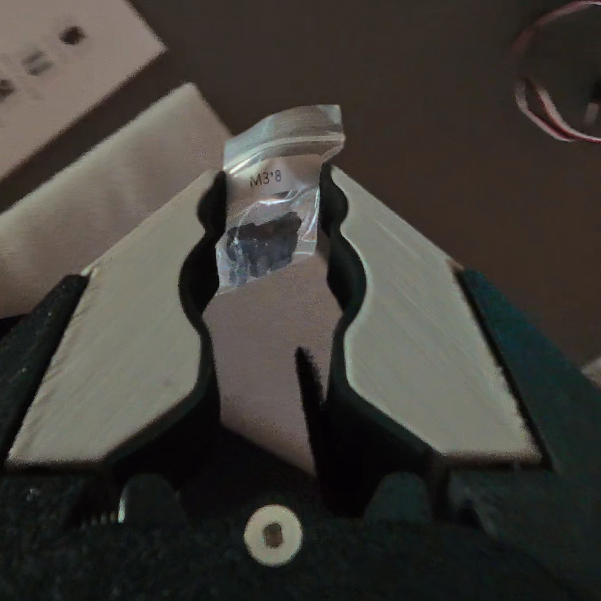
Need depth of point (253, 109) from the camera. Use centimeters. around 21.3 centimeters
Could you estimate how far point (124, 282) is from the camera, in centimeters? around 9.0 centimeters
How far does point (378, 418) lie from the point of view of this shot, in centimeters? around 7.2 centimeters
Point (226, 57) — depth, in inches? around 8.3 inches
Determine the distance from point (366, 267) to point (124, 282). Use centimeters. around 4.6 centimeters
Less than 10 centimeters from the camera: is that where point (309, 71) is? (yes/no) no
